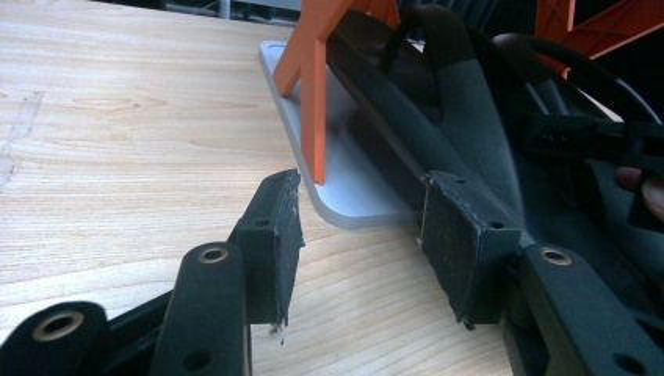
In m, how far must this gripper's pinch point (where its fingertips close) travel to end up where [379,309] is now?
0.09

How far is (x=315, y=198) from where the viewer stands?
225 millimetres

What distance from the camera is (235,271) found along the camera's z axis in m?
0.07

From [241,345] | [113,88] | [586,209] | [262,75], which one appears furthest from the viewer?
[262,75]

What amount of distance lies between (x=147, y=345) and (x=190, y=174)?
175 millimetres

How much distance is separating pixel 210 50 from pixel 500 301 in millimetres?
363

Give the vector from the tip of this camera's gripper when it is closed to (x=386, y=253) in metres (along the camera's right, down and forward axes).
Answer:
(0.024, 0.033, 0.101)

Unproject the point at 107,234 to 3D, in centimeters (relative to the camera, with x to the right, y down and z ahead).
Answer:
(-11.8, 2.4, 17.8)

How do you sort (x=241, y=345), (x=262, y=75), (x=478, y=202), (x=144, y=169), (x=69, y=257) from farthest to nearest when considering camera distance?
(x=262, y=75)
(x=144, y=169)
(x=69, y=257)
(x=478, y=202)
(x=241, y=345)

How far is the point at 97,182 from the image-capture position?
19.9 cm

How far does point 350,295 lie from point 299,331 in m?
0.04

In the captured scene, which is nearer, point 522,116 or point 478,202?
point 478,202

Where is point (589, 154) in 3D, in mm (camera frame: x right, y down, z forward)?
(131, -17, 172)

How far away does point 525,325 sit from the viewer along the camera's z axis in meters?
0.07

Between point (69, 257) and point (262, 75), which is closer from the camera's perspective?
point (69, 257)

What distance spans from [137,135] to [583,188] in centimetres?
28.7

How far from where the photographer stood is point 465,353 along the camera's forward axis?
0.18 metres

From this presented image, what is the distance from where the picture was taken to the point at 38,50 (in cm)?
27.9

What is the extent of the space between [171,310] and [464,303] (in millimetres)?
62

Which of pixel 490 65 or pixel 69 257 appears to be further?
pixel 490 65

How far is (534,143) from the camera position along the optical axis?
0.20 metres

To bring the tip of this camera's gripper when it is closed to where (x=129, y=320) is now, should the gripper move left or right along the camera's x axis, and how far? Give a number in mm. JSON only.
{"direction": "left", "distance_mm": 48}

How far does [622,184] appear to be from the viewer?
19.4 centimetres

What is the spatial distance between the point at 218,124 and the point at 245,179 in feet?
0.21

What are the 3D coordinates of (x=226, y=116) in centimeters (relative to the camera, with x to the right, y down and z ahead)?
(-8.7, -5.9, 27.8)

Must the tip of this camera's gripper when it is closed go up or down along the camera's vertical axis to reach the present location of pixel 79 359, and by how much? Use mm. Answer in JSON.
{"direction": "down", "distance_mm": 17}

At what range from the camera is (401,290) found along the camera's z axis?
0.649 feet
